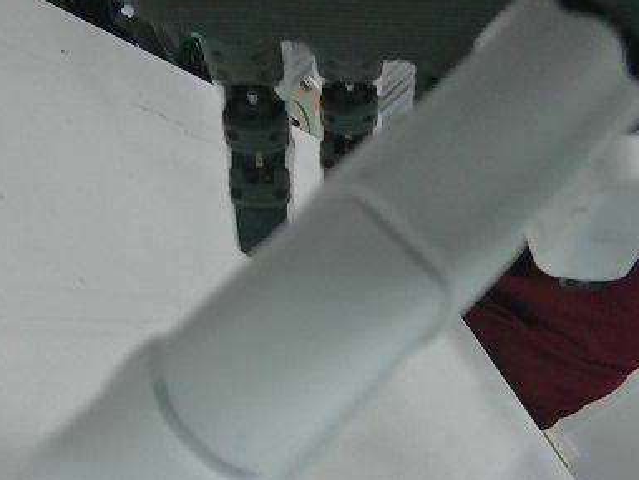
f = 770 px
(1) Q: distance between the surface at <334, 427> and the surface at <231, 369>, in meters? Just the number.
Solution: 0.011
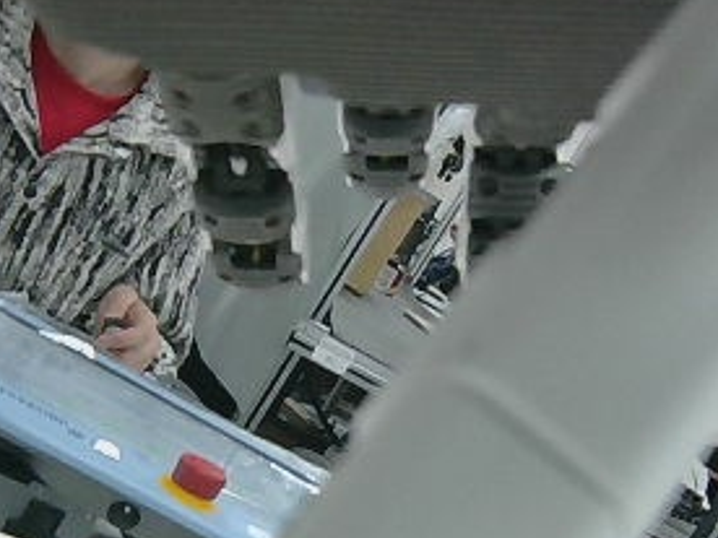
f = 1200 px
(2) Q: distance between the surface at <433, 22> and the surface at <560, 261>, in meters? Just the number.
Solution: 0.030
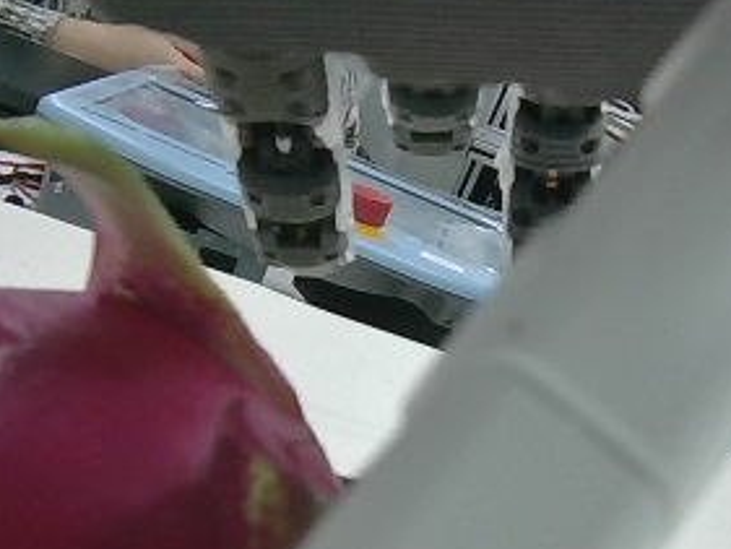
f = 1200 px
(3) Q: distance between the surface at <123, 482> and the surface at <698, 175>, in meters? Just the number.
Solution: 0.066
